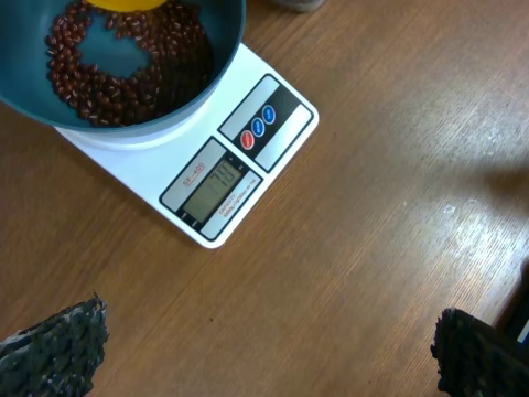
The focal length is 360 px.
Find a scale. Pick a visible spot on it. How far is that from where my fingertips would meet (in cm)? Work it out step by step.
Where the fingertips would meet: at (273, 326), depth ≈ 9.5 cm
Scale: at (202, 167), depth ≈ 28.9 cm
Forward = object depth - fingertip depth = 28.9 - 9.5 = 19.4 cm
Right of the fingertips ≈ -6.0 cm
Down from the fingertips ≈ -6.0 cm
Total distance = sqrt(forward^2 + right^2 + down^2) = sqrt(19.4^2 + (-6.0)^2 + (-6.0)^2) = 21.2 cm
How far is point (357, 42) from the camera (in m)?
0.344
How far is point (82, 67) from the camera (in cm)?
26.1
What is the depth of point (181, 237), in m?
0.300
